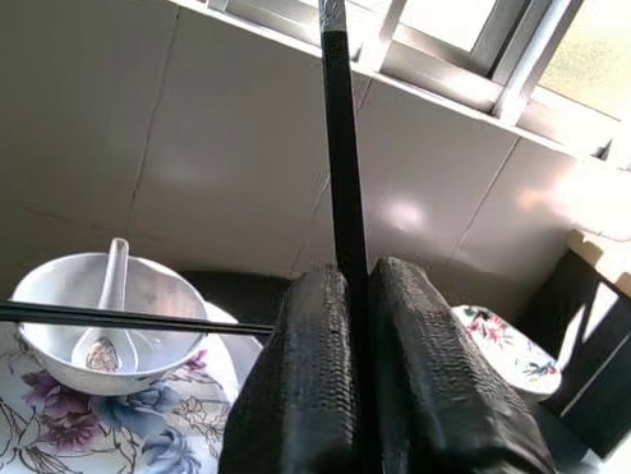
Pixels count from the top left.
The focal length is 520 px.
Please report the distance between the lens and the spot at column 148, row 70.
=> 473 millimeters.
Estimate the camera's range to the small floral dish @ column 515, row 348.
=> 590 millimeters.
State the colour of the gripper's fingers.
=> Black
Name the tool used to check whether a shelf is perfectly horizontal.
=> A spirit level
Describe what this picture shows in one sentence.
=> A dark two-fingered gripper reaches over a tabletop holding a white bowl with a spoon in it, dark chopsticks and floral-patterned items, with a tiled wall and a window behind.
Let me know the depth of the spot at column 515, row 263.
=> 697 millimeters.
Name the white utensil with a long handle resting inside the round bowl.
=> A spoon
